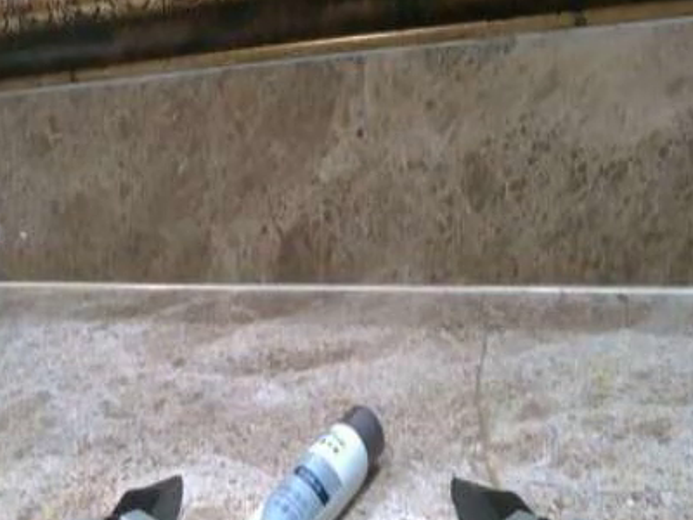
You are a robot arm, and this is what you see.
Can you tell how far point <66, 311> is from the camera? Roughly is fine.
41 cm
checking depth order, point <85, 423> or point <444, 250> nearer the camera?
point <85, 423>
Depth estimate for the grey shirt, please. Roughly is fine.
can't see any grey shirt
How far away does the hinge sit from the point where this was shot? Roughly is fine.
hinge not visible
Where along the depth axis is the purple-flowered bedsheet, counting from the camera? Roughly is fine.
not in frame
